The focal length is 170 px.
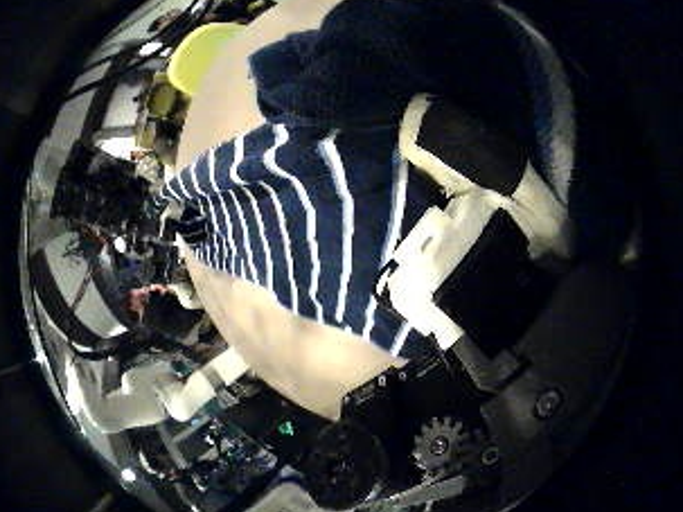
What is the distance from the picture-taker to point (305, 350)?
236mm

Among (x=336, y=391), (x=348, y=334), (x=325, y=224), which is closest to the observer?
(x=325, y=224)

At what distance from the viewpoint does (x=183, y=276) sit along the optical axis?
118.0cm

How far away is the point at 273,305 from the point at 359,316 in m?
0.134

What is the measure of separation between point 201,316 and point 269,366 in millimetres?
1374

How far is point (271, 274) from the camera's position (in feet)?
0.711

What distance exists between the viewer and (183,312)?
3.506 feet

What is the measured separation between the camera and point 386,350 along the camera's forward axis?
17.6 centimetres

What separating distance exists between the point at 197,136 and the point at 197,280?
0.369 metres

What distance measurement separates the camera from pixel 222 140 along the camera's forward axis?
0.206 metres

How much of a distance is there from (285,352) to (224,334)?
0.846 feet

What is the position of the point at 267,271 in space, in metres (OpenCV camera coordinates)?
(-0.101, 0.022, 0.220)

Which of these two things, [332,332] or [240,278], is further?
[240,278]

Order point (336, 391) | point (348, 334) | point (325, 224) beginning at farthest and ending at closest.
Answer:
point (336, 391), point (348, 334), point (325, 224)

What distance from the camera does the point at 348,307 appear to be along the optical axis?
179 millimetres

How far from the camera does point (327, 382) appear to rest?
0.238m

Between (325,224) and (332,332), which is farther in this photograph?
(332,332)

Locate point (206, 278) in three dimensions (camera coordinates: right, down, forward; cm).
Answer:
(-32.4, 5.7, 33.5)

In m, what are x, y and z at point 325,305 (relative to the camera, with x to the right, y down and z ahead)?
(-0.018, 0.058, 0.193)

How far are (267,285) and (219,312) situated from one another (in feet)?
0.798

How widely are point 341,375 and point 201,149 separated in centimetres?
48.1

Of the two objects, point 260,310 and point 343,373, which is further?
point 260,310

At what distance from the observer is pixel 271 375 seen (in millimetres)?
319
